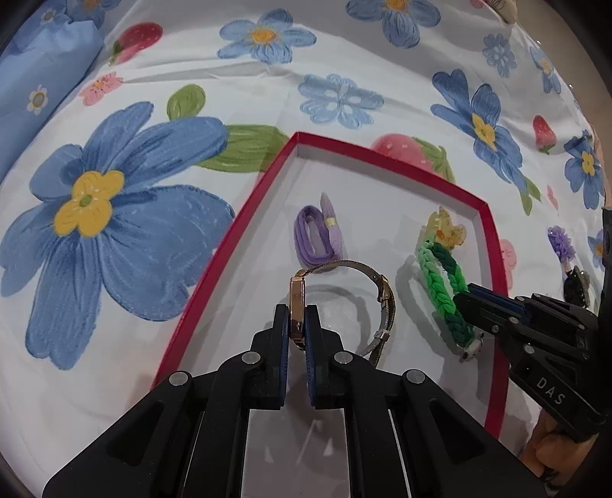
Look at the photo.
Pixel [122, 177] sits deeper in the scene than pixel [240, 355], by 82 mm.
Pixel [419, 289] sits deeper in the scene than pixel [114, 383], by 65 mm.
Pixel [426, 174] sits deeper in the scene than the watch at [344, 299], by 42 mm.
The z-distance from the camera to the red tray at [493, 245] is 160 mm.
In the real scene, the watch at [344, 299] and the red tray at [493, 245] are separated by 155 mm, point to point.
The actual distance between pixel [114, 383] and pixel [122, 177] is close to 167 mm.
